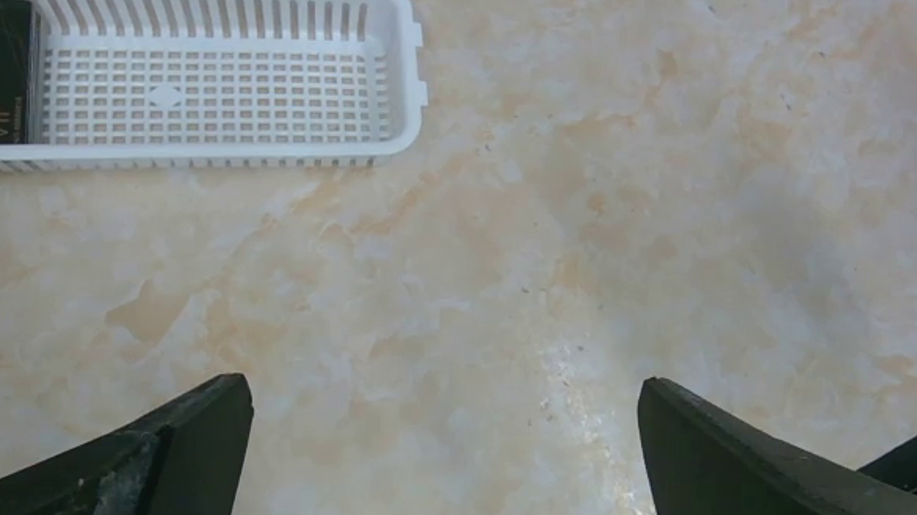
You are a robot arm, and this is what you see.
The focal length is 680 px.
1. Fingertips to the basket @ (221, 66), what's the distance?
about 30.6 centimeters
